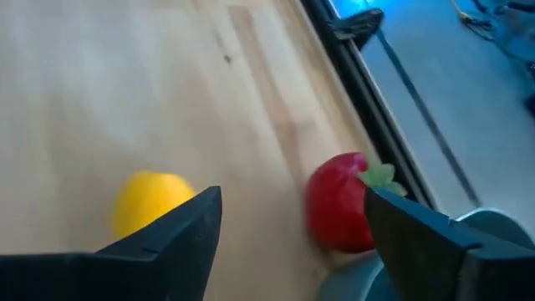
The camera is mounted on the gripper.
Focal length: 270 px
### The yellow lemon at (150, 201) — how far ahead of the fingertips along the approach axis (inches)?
around 1.3 inches

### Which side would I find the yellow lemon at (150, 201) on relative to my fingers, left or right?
left

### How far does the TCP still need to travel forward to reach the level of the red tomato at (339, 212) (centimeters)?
around 5.6 centimeters

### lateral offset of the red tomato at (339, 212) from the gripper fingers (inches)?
1.3 inches right

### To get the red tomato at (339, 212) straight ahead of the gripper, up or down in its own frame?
down

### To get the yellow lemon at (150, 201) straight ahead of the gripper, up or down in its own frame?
down

